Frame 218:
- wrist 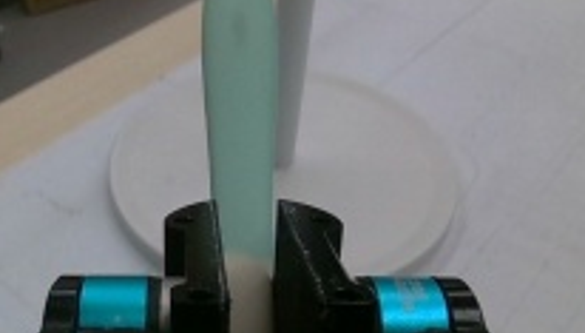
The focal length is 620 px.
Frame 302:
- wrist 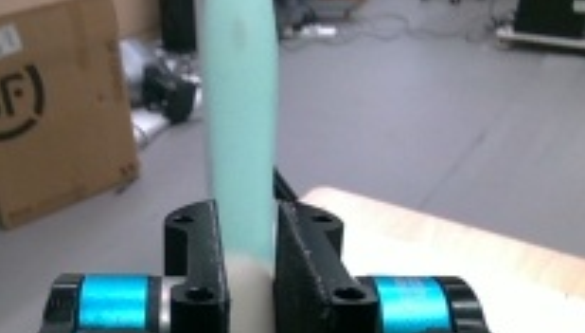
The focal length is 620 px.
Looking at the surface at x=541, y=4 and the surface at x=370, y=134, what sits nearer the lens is the surface at x=370, y=134.
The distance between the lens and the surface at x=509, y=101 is 109.4 inches.
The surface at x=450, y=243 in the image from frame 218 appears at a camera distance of 14.1 inches.
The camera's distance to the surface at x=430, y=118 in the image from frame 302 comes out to 103.6 inches.
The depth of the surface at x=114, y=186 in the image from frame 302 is 83.5 inches.
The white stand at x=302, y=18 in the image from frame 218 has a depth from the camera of 12.6 inches.
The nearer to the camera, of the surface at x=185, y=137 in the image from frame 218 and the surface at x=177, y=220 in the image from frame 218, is the surface at x=177, y=220 in the image from frame 218.
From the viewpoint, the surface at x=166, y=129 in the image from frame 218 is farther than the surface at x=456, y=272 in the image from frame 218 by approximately 2.2 inches.
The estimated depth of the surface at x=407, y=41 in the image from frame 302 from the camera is 137.5 inches.
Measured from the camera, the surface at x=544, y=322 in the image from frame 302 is 25.9 inches away.
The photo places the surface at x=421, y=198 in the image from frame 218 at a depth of 14.5 inches.
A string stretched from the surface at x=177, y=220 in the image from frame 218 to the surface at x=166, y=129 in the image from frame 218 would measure 12.0 inches.
